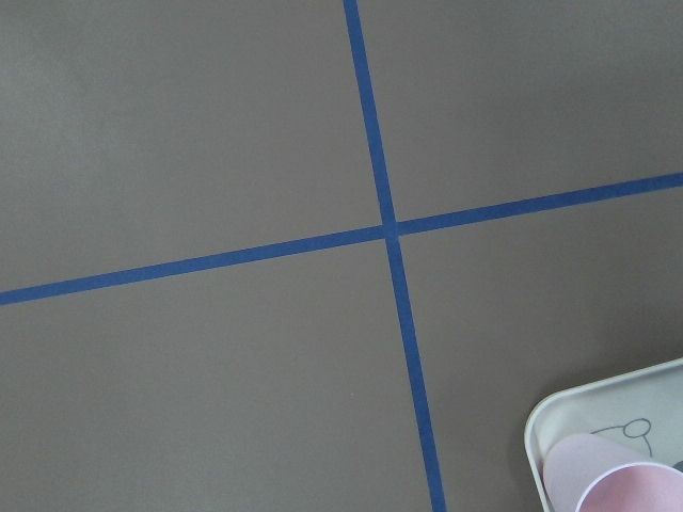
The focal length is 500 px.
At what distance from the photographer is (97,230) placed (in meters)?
0.374

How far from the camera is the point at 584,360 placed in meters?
0.350

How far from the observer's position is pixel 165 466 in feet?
1.200

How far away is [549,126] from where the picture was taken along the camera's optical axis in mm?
357

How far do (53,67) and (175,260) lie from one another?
0.178 metres

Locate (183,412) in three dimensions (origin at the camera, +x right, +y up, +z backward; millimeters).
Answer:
(-117, -113, -366)

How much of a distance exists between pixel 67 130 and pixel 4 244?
100mm

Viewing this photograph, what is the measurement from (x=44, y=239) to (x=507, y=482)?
385mm

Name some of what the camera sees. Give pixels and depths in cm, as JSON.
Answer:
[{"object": "pink cup", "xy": [620, 480], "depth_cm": 33.6}]

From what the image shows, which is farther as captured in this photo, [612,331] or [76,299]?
[76,299]

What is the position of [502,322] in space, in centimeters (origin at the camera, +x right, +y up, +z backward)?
(11.4, -4.6, -35.5)

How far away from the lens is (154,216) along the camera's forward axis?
37.2 centimetres

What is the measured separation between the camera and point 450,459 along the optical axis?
35.4 cm

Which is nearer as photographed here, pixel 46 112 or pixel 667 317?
pixel 667 317

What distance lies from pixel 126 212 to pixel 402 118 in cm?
21.8

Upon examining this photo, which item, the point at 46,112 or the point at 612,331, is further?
the point at 46,112

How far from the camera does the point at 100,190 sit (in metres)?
0.375

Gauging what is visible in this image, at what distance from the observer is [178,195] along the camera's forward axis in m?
0.372
